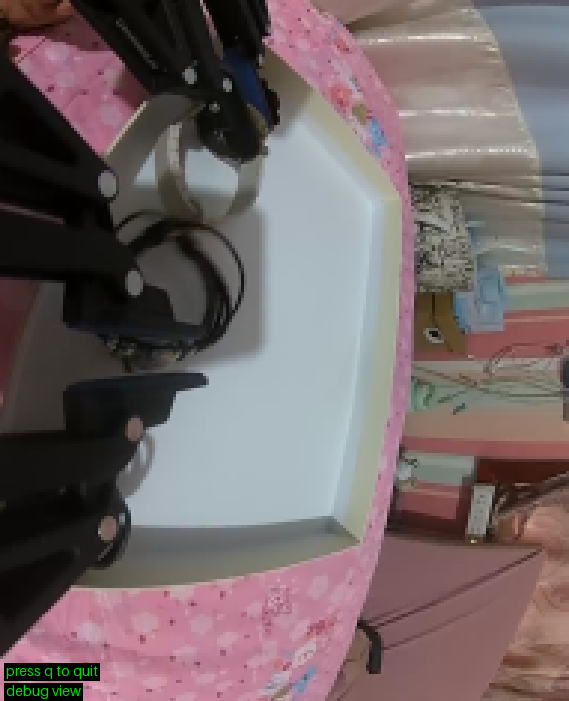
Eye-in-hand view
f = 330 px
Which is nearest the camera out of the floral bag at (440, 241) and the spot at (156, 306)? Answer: The spot at (156, 306)
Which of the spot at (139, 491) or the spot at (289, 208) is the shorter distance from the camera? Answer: The spot at (139, 491)
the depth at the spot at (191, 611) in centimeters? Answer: Approx. 13.9 cm
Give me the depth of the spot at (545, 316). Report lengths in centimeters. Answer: Approx. 73.8 cm
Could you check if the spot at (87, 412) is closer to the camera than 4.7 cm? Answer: No
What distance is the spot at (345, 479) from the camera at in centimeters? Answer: Approx. 24.5 cm
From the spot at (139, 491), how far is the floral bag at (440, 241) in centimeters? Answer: Approx. 67.4 cm
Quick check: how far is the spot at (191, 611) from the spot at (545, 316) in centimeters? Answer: Approx. 105.6 cm
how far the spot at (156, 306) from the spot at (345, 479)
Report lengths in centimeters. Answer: Approx. 21.0 cm
